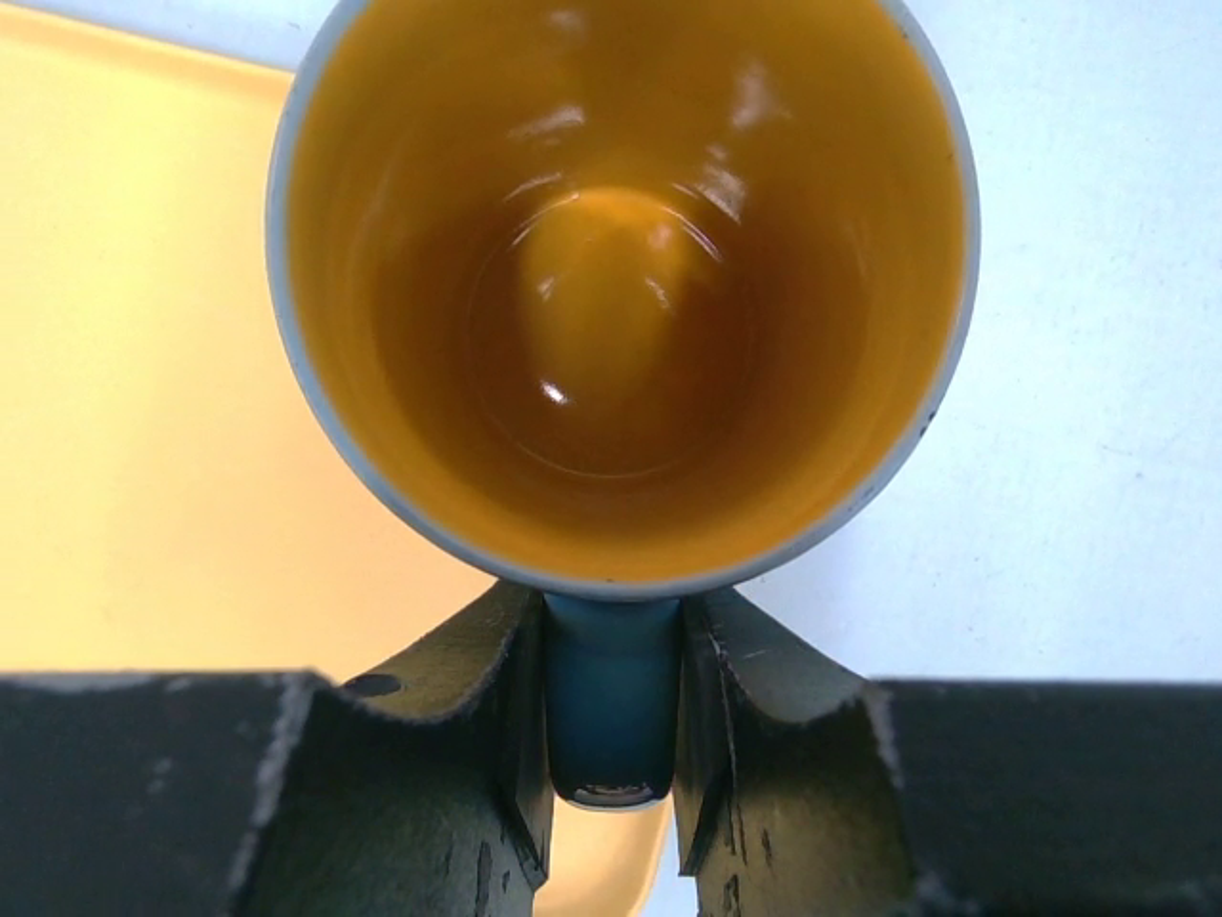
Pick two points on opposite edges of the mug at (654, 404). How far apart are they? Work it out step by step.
Real span ≈ 7.4 cm
Edge pixels: (310, 404), (936, 404)
Span in the image = 936 − 310 = 626 px
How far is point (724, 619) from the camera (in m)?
0.10
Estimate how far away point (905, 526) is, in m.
0.21
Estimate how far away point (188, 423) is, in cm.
21.4
